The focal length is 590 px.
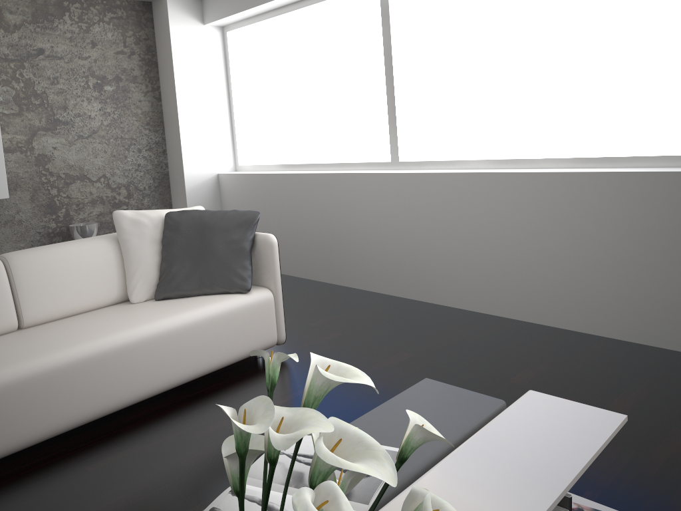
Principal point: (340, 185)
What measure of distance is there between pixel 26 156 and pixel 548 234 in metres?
3.97

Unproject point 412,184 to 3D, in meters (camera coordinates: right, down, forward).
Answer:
(0.48, 0.00, 3.89)

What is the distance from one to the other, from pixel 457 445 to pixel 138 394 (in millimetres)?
1535

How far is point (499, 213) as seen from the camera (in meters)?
3.44

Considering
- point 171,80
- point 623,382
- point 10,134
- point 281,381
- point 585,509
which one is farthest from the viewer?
point 171,80

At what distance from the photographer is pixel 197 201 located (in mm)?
5444

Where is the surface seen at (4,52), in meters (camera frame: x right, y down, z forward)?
(-2.62, -1.04, 4.57)

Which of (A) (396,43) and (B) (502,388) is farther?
(A) (396,43)

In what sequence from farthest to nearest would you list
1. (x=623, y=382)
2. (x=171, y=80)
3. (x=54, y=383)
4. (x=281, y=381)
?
(x=171, y=80)
(x=281, y=381)
(x=623, y=382)
(x=54, y=383)

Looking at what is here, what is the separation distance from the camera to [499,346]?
10.0 ft

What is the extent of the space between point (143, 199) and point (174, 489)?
3.70 meters

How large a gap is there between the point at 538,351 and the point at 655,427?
81cm

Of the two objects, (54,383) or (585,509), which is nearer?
(585,509)

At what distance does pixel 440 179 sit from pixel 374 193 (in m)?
0.60

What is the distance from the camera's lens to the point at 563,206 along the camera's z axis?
3152 millimetres

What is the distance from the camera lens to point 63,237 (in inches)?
192

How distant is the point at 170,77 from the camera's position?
17.4ft

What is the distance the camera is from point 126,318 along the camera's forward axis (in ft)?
8.98

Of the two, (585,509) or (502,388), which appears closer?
(585,509)

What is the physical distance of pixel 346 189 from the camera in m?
4.35

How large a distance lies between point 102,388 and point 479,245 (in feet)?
7.24

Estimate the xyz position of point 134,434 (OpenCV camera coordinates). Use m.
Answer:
(-0.85, 1.02, 2.41)

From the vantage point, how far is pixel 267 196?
16.6ft
